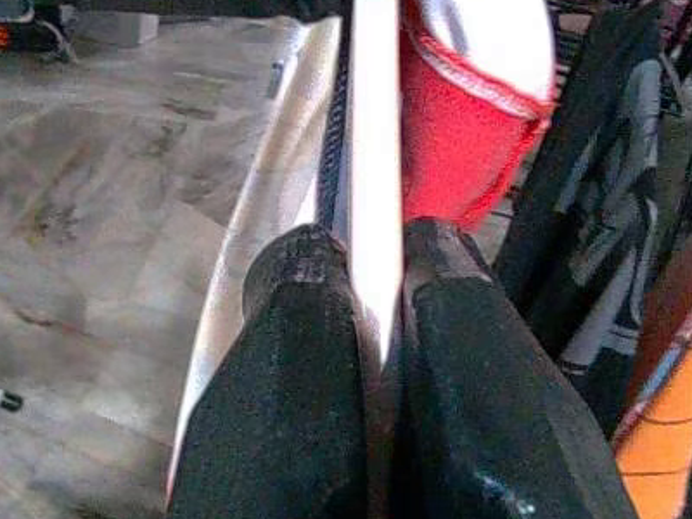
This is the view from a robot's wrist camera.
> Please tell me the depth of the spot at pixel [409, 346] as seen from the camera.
74 millimeters
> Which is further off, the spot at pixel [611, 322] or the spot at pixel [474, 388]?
The spot at pixel [611, 322]
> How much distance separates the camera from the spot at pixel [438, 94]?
132 millimeters
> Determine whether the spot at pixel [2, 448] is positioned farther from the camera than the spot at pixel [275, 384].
Yes
